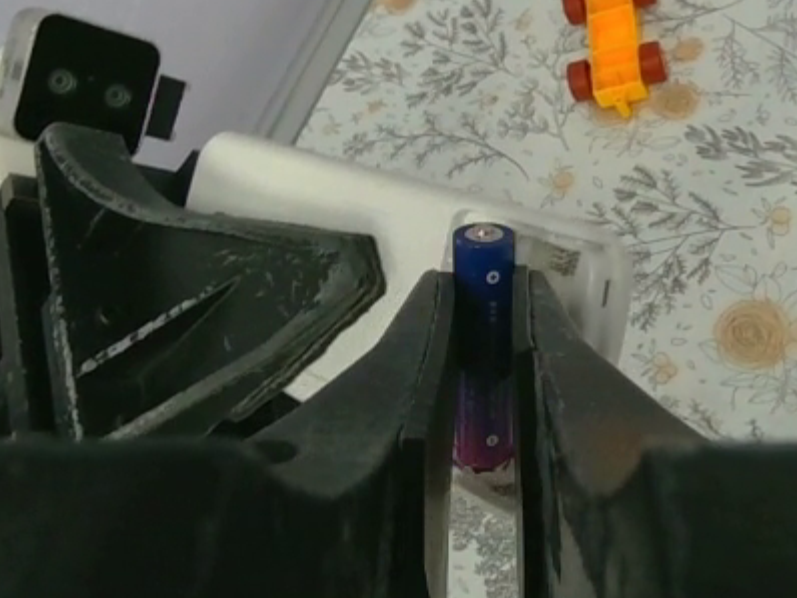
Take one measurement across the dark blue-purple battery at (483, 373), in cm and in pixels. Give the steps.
True span ~ 4.1 cm
Endpoints: (483, 223), (483, 471)
Span in pixels = 471 - 223 = 248 px
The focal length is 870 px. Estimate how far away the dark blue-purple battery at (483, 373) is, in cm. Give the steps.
Depth = focal length * true span / span in pixels = 870 * 4.1 / 248 = 14.4 cm
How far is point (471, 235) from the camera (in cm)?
14.2
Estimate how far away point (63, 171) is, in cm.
22.3
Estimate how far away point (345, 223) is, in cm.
18.7
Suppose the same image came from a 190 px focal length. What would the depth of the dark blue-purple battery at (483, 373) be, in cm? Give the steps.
Depth = focal length * true span / span in pixels = 190 * 4.1 / 248 = 3.1 cm
